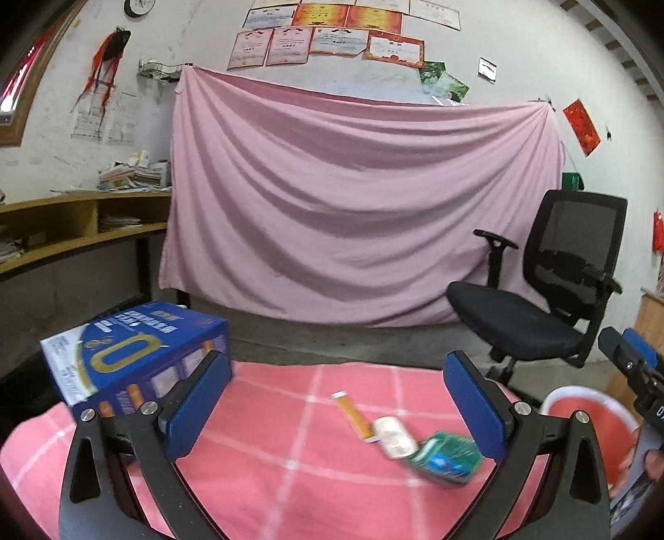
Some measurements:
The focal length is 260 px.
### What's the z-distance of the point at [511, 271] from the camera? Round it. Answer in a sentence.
It's about 38 in away.

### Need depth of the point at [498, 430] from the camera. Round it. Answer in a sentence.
Its depth is about 2 in.

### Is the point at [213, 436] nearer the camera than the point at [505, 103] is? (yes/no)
yes

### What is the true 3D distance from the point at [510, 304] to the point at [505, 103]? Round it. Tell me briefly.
Around 39 in.

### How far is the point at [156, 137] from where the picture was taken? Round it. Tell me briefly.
Around 36 in.

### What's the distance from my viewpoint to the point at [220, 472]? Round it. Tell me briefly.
Close to 6 in.

